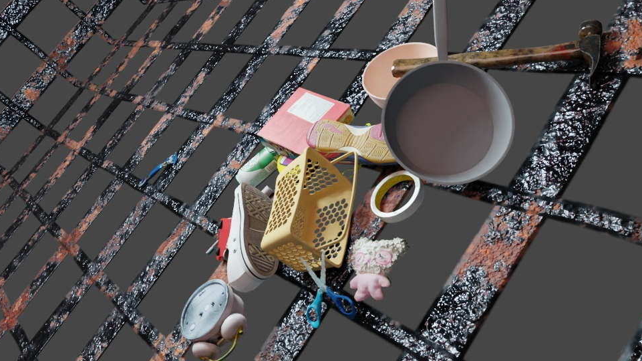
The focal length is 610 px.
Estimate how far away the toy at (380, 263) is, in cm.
94.0
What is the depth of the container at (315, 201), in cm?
102.7
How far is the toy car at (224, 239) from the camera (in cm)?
123.1
